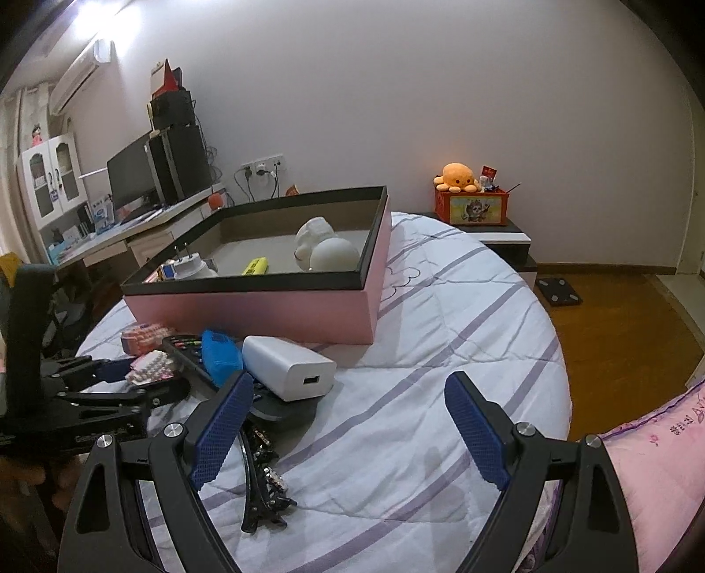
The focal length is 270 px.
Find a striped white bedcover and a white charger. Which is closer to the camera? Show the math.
Striped white bedcover: pixel (383, 478), depth ≈ 11.1 cm
White charger: pixel (292, 370), depth ≈ 13.9 cm
Compare the depths: 11.1 < 13.9
Closer to the camera: striped white bedcover
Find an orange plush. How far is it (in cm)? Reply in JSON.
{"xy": [456, 177], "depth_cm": 100.2}
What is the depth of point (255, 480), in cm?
10.8
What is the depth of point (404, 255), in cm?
28.8
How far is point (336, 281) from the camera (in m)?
0.169
